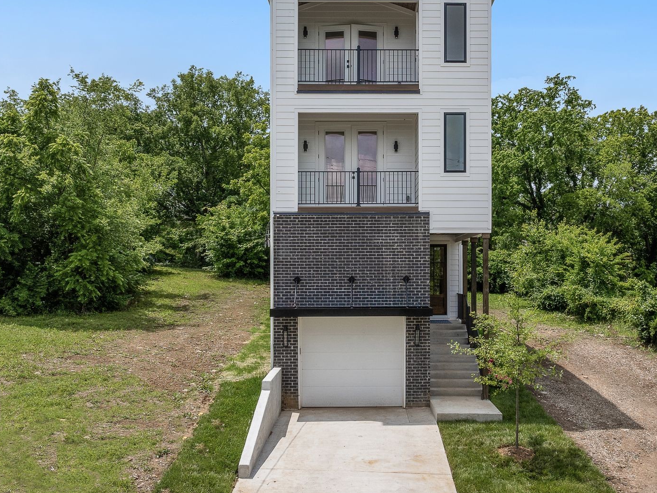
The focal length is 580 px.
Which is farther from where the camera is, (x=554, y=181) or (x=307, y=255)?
(x=554, y=181)

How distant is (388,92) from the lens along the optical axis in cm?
1427

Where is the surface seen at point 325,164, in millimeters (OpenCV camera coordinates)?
(-64, -2251, 15897)

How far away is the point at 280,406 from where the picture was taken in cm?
1352

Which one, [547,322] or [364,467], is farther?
[547,322]

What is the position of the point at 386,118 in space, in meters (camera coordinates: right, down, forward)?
(1.58, -3.47, 15.54)

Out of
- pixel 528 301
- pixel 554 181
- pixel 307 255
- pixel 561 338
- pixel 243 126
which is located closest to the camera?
pixel 307 255

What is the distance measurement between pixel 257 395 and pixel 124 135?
36.0 m

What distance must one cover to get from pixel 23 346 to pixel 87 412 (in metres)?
5.72

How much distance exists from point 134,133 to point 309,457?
130ft

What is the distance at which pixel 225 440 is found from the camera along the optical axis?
459 inches

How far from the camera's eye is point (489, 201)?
1413 centimetres

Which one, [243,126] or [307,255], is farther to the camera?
[243,126]

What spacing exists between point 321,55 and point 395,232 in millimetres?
5589

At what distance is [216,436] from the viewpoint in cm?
1189

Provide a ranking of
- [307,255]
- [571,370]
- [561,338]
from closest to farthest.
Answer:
[307,255] → [571,370] → [561,338]

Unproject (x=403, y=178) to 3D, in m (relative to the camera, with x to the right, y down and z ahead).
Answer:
(2.02, -1.82, 15.38)

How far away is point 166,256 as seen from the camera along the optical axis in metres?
40.3

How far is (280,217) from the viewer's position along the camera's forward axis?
13.7m

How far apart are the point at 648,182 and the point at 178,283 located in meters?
25.4

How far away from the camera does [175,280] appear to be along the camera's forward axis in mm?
32531

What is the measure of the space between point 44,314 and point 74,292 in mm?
1231

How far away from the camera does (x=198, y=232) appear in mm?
41979
